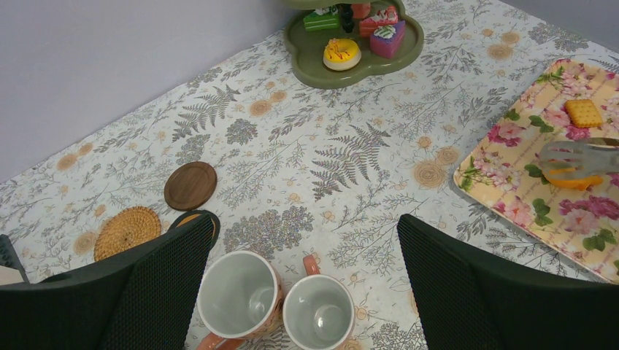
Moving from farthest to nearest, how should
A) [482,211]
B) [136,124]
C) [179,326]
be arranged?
[136,124] → [482,211] → [179,326]

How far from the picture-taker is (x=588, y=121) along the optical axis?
0.421m

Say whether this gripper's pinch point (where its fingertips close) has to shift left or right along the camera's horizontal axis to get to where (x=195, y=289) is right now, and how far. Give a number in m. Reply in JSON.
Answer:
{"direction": "left", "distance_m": 0.044}

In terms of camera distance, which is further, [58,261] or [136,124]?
[136,124]

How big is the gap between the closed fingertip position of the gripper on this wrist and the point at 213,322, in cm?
20.7

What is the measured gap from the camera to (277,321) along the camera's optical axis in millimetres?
337

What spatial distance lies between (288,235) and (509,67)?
17.78 inches

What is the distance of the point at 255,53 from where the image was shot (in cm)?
65.9

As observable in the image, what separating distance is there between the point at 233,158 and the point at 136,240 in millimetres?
192

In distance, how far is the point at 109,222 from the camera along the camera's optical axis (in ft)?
1.627

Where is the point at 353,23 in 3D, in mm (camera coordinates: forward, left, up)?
(599, -82, 298)

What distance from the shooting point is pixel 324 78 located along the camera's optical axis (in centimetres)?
55.9

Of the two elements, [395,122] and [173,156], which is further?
[173,156]

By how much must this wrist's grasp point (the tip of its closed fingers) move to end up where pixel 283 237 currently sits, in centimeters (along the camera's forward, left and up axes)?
(28.3, 3.6, -6.2)

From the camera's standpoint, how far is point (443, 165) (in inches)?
17.44

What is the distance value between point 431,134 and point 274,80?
0.310 meters

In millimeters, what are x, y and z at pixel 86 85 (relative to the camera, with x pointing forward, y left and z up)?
(561, 406, 168)

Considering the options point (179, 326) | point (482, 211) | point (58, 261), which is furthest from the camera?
point (58, 261)

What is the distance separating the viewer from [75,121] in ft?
1.946

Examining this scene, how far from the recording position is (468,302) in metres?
0.086

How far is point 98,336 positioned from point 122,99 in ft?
2.177

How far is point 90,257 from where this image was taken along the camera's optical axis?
47.3 centimetres

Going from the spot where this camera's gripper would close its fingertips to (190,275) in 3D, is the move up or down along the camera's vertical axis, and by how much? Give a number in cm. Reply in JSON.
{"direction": "down", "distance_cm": 1.8}

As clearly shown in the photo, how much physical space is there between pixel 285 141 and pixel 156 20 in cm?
32.0

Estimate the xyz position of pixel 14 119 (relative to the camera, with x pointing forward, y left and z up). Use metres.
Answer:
(0.536, 0.512, 0.103)

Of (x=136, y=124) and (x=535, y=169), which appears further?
(x=136, y=124)
